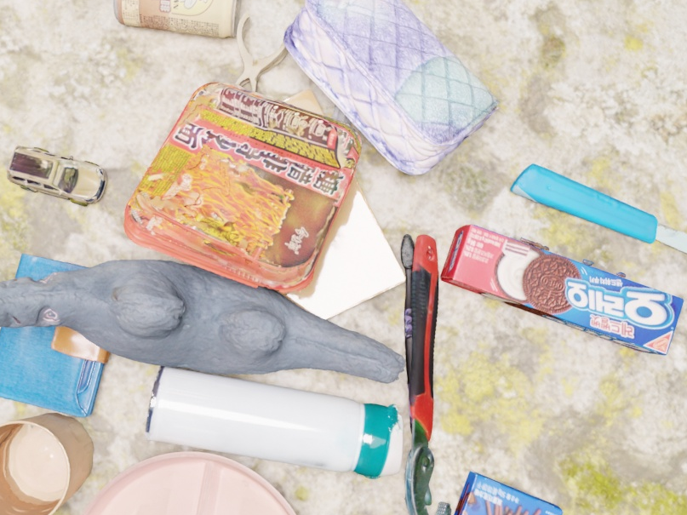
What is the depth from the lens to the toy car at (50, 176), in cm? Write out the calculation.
Edges: (10, 162), (105, 189)
True size across the line of sight ≈ 9.3 cm
Apparent size = √((105 - 10)² + (189 - 162)²) = 99 px
Focal length ≈ 780 px
Distance from the camera = focal length · true size / apparent size = 780 · 9.3 / 99 = 73.3 cm
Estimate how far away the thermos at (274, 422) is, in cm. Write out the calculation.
Edges: (149, 402), (403, 445)
True size across the line of sight ≈ 22.7 cm
Apparent size = √((403 - 149)² + (445 - 402)²) = 258 px
Distance from the camera = focal length · true size / apparent size = 780 · 22.7 / 258 = 68.6 cm
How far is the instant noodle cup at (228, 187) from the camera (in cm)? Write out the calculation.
Edges: (158, 150), (334, 219)
True size across the line of sight ≈ 16.4 cm
Apparent size = √((334 - 158)² + (219 - 150)²) = 189 px
Distance from the camera = focal length · true size / apparent size = 780 · 16.4 / 189 = 67.7 cm
